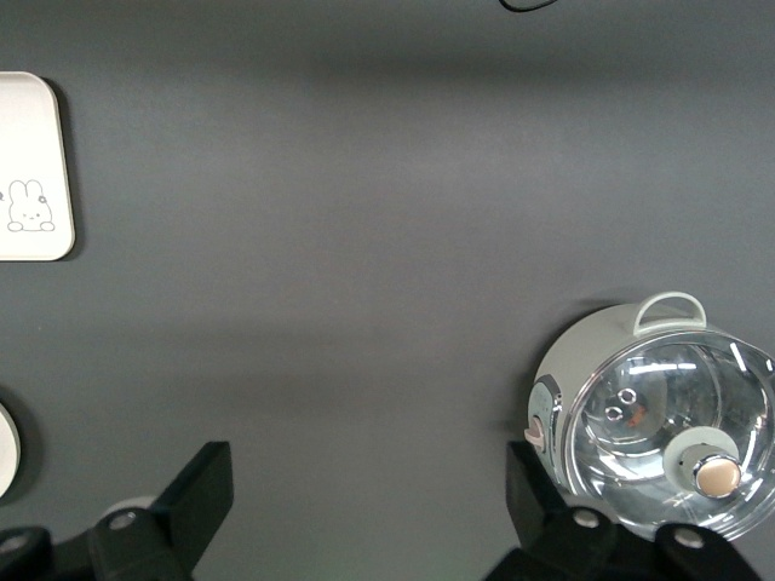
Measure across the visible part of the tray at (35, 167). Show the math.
True size ~ 22.0 cm
Edges: (38, 76), (38, 260)
Size in the image = 260 - 76 = 184 px
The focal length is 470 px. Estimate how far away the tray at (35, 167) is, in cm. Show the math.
Distance from the camera = focal length * true size / size in the image = 470 * 22.0 / 184 = 56.2 cm
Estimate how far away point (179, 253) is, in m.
0.59
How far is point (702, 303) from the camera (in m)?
0.58
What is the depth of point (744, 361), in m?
0.48
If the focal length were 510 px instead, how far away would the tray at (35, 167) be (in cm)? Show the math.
Distance from the camera = focal length * true size / size in the image = 510 * 22.0 / 184 = 61.0 cm
